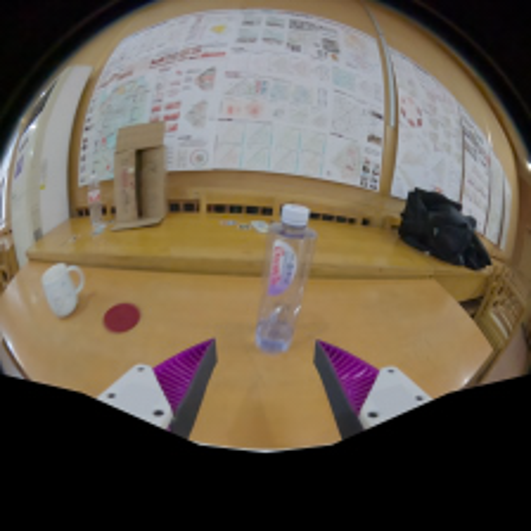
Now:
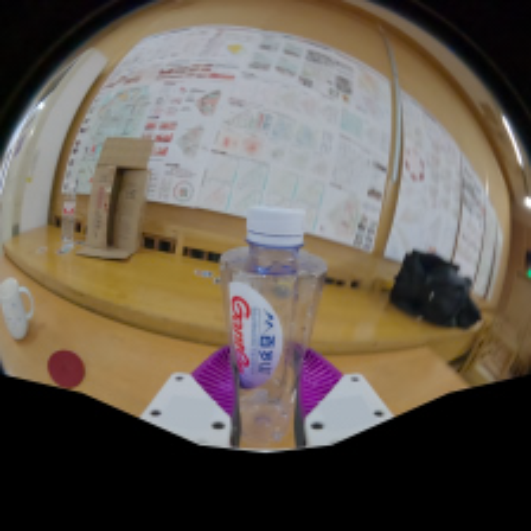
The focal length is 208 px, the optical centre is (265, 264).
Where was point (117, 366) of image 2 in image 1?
[168, 302]
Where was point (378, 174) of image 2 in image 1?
[375, 121]
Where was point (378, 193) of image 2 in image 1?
[378, 138]
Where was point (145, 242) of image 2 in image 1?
[171, 208]
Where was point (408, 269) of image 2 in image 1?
[412, 206]
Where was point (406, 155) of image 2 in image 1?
[401, 103]
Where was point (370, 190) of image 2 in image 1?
[370, 136]
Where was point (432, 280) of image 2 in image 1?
[435, 217]
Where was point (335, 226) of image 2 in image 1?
[341, 170]
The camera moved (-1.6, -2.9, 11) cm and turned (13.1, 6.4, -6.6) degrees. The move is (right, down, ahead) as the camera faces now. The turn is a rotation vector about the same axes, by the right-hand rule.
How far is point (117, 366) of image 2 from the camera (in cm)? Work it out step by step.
Match in image 1: (168, 302)
Lens distortion: too large to triangulate
Estimated depth ≈ 24.3 cm
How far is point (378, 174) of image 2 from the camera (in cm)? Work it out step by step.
Match in image 1: (375, 121)
Lens distortion: too large to triangulate
Estimated depth ≈ 84.1 cm
